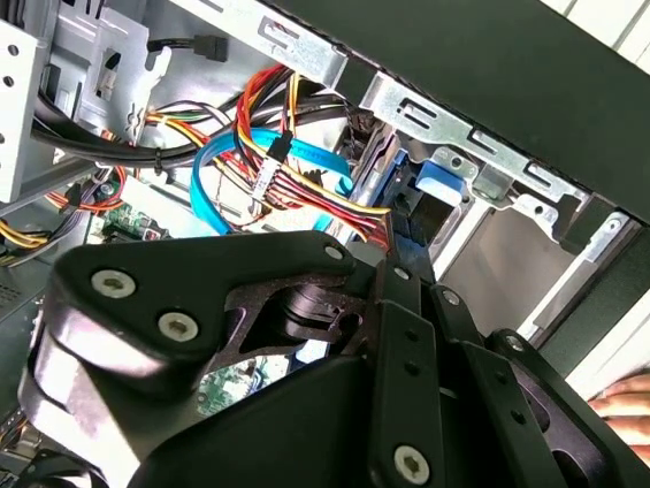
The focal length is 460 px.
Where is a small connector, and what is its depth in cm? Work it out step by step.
Position in the image: (212, 46)
Edge pixels: (193, 47), (228, 49)
Span in pixels = √((228 - 193)² + (49 - 47)²) = 35 px
Actual span ≈ 2.1 cm
Distance = focal length · actual span / span in pixels = 460 · 2.1 / 35 = 27.6 cm
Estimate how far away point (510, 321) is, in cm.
23.3
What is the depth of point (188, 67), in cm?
28.8
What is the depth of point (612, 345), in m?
0.387
